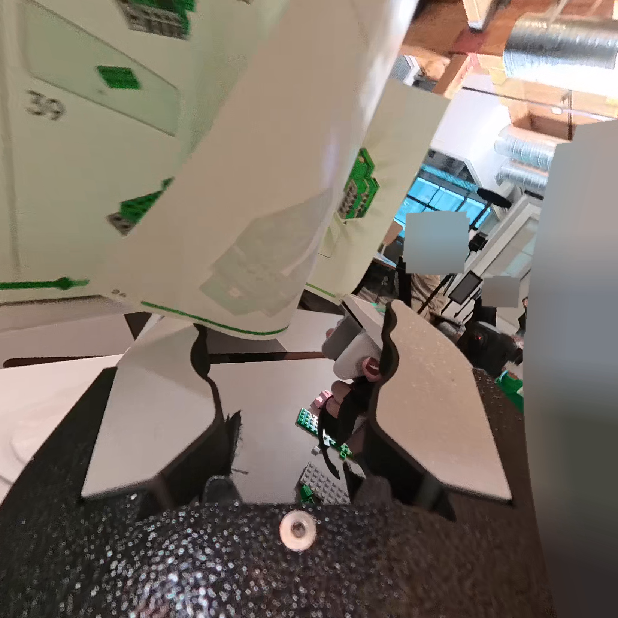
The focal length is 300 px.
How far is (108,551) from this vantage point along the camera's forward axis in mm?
44

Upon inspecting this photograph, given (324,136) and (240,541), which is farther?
(324,136)

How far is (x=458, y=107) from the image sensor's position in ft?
15.019

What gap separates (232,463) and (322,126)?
306mm

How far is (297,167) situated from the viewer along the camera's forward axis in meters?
0.073

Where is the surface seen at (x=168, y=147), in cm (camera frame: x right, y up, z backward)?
(-6.3, 7.1, -13.4)

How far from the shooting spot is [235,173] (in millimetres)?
69

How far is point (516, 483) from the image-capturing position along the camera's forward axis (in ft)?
0.201

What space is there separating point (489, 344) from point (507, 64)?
352.4 cm

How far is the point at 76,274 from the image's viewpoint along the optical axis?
0.370ft

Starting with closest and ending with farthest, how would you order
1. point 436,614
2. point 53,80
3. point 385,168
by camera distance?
point 436,614 < point 53,80 < point 385,168

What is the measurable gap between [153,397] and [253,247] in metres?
0.047

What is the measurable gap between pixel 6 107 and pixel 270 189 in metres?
0.087

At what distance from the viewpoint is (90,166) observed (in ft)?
0.356

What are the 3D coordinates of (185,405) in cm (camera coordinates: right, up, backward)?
(-3.1, -2.5, -7.3)

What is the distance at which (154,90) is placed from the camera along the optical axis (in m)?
0.122

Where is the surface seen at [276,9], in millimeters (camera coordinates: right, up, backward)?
(-16, 142, -149)

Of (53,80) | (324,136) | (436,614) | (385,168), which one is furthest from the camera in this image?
(385,168)

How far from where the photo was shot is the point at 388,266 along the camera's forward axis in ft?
10.419

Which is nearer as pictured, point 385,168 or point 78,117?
point 78,117

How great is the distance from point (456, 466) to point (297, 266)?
0.217ft

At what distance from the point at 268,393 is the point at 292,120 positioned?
0.387 m

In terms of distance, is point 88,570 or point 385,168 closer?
point 88,570
